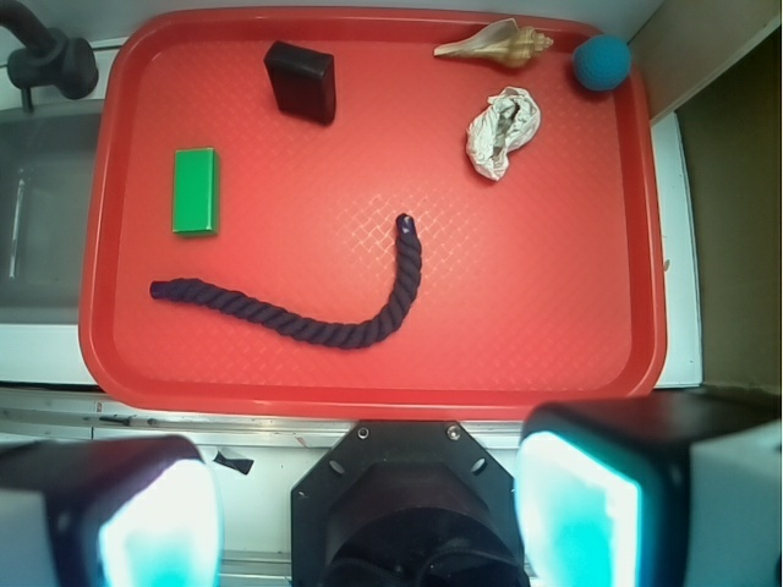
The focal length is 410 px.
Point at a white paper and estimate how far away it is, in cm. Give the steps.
Pixel: (509, 122)
Opposite edges: (481, 115), (521, 146)
Apparent span = sqrt((521 - 481)^2 + (146 - 115)^2) = 51 px
True span ≈ 3.7 cm
Distance = focal length * true span / apparent span = 410 * 3.7 / 51 = 29.7 cm
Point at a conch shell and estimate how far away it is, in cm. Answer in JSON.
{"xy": [504, 43], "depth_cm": 29.1}
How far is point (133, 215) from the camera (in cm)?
29.6
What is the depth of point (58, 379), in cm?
29.1
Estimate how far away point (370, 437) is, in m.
0.27
